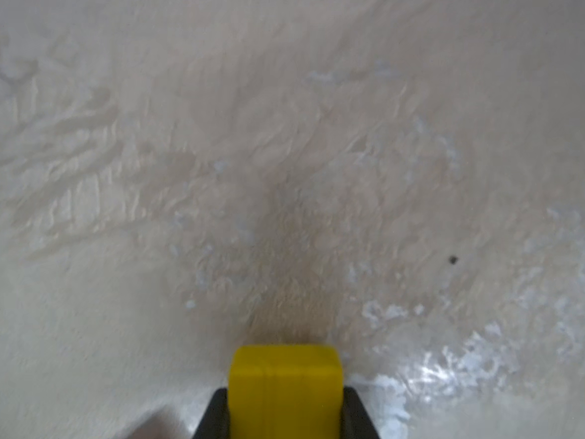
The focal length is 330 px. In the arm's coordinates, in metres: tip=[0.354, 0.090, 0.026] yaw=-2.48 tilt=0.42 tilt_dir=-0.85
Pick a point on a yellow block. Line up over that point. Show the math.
Yellow block: pixel (285, 417)
Going straight down, the gripper lands at: (290, 414)
Error right in the image ≈ -0.001 m
Error up in the image ≈ 0.006 m
Image right, in the arm's axes = (cos(yaw), sin(yaw)) = (cos(-2.48), sin(-2.48)) = (-0.789, -0.614)
Image up, in the arm's axes = (-sin(yaw), cos(yaw)) = (0.614, -0.789)
Move = error right × image right + error up × image up = -0.001 × (-0.789, -0.614) + 0.006 × (0.614, -0.789) = (0.004, -0.004) m
Goal = tip + move = (0.354, 0.090) + (0.004, -0.004) = (0.358, 0.086) m
Length of the move = √(0.004² + (-0.004)²) = 0.006 m
Already lined up (within 0.02 m)? 0.006 < 0.02, so yes
